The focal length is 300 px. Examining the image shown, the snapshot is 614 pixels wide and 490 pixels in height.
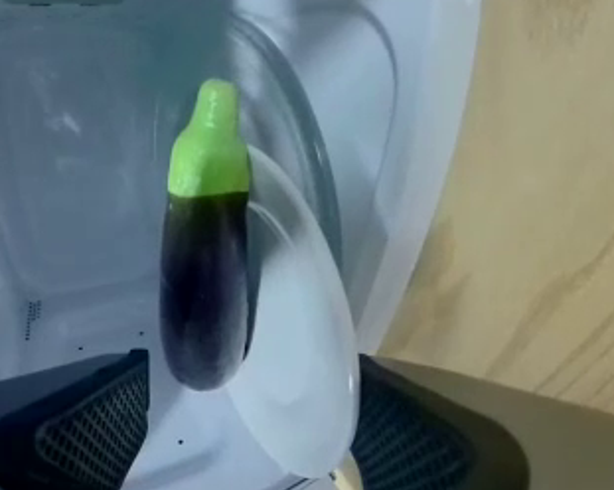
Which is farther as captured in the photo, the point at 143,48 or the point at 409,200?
the point at 143,48

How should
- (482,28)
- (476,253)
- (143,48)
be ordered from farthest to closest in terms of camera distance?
(143,48), (476,253), (482,28)

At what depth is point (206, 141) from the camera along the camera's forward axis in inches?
2.95

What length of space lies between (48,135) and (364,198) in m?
0.260

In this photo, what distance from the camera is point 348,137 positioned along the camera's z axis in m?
0.100

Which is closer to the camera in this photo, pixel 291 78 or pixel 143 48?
pixel 291 78

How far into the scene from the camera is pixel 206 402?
0.765ft

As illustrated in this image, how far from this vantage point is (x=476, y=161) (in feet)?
0.374

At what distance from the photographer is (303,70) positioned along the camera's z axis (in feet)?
0.341

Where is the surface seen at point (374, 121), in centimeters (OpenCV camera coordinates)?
(2.2, -3.9, 9.1)

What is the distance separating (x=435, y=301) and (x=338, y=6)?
0.429ft

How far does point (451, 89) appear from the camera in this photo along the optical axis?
8.6 centimetres

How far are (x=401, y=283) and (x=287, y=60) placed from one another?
4.08 inches

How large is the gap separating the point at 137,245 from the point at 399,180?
0.963ft

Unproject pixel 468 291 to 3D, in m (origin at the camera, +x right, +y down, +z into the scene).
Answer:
(0.072, 0.021, 0.130)

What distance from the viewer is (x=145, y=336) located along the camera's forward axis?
271 mm

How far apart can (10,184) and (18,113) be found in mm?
66

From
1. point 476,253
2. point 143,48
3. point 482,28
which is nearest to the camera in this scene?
point 482,28

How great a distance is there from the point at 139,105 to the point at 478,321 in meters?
0.288

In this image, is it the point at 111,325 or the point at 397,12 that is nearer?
the point at 397,12

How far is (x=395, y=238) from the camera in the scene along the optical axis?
107mm

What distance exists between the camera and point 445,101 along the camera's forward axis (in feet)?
0.284

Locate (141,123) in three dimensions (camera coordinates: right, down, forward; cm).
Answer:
(-14.9, -11.0, 22.9)
